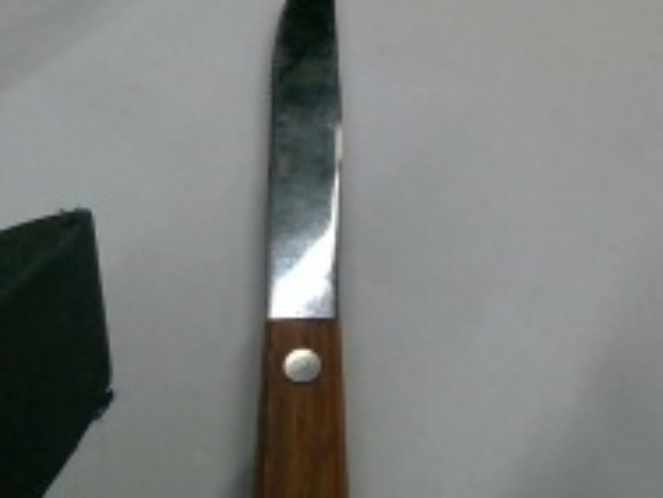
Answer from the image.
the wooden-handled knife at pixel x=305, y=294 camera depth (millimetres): 140
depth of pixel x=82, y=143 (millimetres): 166
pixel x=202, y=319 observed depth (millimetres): 144
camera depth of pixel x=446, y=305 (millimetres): 147
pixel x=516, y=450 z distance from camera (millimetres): 131
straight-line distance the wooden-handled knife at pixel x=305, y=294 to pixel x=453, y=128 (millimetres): 57
